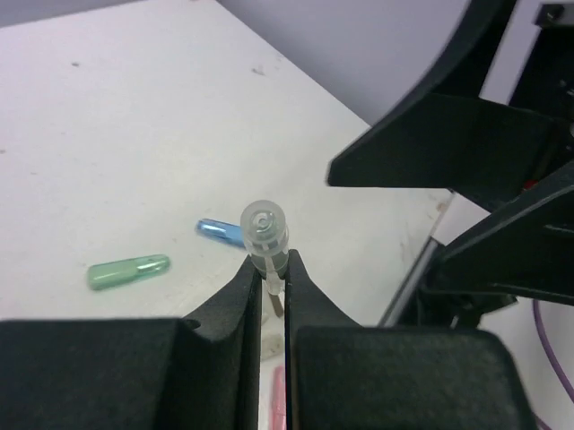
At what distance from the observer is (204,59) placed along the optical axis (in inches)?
25.22

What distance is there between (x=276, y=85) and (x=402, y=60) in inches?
9.41

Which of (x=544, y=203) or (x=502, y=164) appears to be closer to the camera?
(x=544, y=203)

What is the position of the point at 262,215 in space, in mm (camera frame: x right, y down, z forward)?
(-10, -1, 112)

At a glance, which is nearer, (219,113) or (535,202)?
(535,202)

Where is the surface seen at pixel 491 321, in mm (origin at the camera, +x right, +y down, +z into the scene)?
(307, 160, 535)

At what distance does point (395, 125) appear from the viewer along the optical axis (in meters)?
0.165

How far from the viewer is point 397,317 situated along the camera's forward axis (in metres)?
0.483

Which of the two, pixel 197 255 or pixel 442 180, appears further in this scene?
pixel 197 255

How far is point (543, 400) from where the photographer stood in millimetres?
491

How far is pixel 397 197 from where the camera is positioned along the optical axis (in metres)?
0.624

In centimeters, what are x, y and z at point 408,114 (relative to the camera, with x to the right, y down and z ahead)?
(5.5, -4.9, 16.4)

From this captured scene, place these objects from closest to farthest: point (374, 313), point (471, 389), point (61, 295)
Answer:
point (471, 389) < point (61, 295) < point (374, 313)

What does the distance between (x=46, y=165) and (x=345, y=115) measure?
1.685ft

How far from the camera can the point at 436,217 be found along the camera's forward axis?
63.1 cm

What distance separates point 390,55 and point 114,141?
504mm

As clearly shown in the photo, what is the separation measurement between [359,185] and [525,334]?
53.9 centimetres

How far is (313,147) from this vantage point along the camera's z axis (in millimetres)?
615

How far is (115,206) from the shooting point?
16.98 inches

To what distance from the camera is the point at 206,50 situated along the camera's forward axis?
65.7cm

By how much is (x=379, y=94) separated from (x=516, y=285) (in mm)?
661

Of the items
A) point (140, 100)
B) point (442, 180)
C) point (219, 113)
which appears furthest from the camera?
point (219, 113)

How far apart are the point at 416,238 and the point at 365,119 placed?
303mm
